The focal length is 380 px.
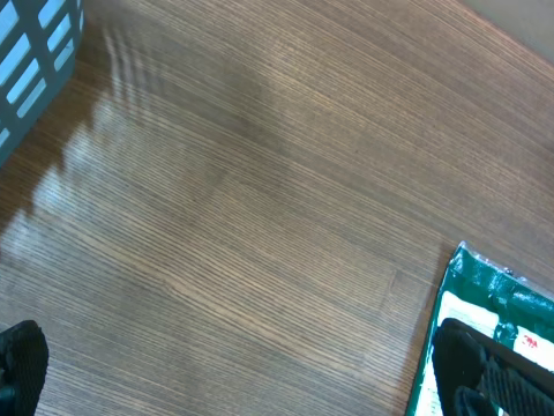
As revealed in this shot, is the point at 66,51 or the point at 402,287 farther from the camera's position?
the point at 402,287

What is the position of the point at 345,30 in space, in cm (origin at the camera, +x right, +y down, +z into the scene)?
(6.2, -16.2, 34.8)

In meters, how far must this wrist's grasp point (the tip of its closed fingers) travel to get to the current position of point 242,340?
0.189

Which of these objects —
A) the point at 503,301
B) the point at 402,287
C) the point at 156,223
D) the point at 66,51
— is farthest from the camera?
the point at 503,301

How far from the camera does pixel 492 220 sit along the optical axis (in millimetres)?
364

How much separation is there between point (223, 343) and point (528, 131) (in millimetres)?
363

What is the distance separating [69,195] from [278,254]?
158 millimetres

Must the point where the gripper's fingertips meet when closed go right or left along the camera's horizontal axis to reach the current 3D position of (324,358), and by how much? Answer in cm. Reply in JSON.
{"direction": "right", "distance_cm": 4.6}

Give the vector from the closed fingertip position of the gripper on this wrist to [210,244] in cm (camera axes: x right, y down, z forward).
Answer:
(-4.0, -0.7, 18.1)

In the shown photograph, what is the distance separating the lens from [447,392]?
87 millimetres

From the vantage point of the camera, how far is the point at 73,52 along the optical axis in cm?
23.4

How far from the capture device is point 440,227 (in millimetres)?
344

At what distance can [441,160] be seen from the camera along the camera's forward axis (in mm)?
357

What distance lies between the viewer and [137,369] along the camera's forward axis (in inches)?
9.66

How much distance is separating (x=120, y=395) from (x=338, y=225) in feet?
0.666

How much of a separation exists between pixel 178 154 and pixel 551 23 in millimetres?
395

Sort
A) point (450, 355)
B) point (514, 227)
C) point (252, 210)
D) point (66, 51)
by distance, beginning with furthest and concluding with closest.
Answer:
point (514, 227), point (252, 210), point (66, 51), point (450, 355)

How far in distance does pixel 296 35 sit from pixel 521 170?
0.836 ft

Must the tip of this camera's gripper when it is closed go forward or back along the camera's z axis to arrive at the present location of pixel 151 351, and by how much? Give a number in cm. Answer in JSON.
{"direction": "forward", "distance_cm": 15.6}

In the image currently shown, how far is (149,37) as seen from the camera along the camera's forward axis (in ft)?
0.942

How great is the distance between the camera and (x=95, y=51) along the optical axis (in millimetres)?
271

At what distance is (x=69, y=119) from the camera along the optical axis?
257 millimetres

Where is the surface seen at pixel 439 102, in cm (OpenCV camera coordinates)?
(15.2, -10.0, 36.8)

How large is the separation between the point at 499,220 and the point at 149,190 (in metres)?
0.316

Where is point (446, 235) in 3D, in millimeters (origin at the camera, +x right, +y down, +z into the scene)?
(148, 24, 345)

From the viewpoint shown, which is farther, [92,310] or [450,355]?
[92,310]

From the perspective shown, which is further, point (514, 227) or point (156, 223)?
point (514, 227)
